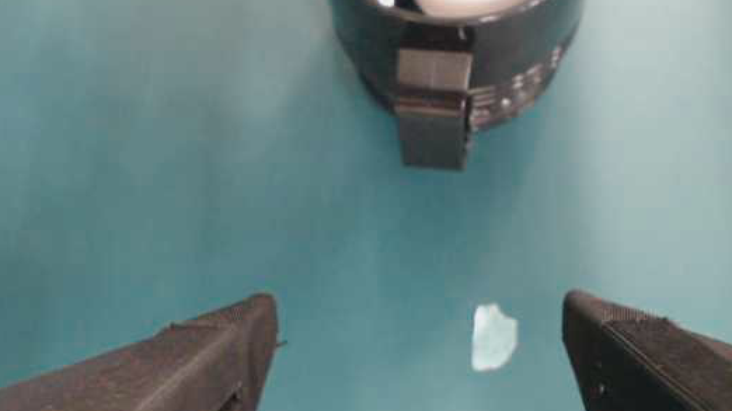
**Question:** I'd like the real length of the small pale scrap at (x=495, y=331), please.
**Answer:** 0.7 inches

**Question:** What's the minimum gripper opening that fits around the small pale scrap at (x=495, y=331)?
**Answer:** 0.5 inches

